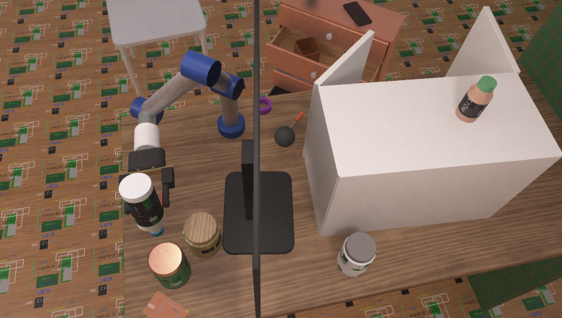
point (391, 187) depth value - 80 centimetres
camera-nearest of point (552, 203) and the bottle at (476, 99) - the bottle at (476, 99)
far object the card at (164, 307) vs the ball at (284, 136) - the ball
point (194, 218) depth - 89 centimetres
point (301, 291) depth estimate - 92 centimetres
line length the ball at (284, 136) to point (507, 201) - 55 centimetres
